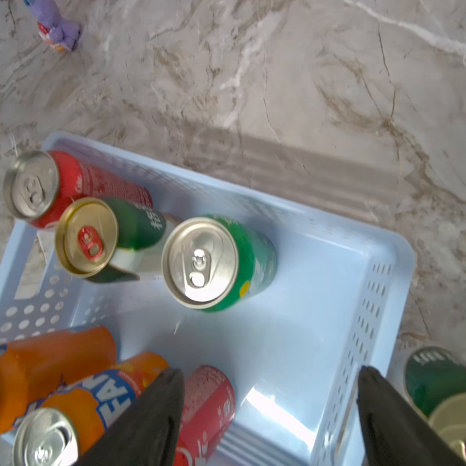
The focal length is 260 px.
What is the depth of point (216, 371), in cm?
26.4
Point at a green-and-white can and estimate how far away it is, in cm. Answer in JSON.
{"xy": [111, 233], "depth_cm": 18.8}
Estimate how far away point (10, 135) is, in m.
0.378
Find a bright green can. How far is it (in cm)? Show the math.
Location: (219, 261)
Opposite edges: (197, 217), (237, 301)
Span in pixels = √((237 − 197)² + (301 − 217)²) = 93 px
Physical span ≈ 5.9 cm
Distance from the camera = focal length × physical span / span in pixels = 260 × 5.9 / 93 = 16.5 cm
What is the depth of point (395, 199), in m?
0.259
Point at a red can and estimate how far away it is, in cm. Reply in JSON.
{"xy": [46, 180], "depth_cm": 20.7}
